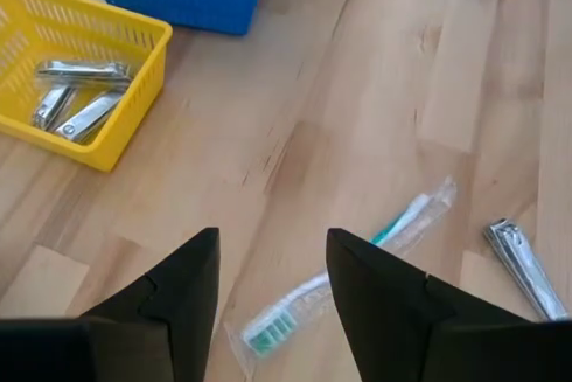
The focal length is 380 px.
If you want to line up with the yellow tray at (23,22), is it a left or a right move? Left, judging by the image.
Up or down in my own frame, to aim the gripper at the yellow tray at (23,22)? The gripper should go up.
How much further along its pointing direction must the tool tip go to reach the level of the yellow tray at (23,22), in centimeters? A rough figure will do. Estimated 24 cm.
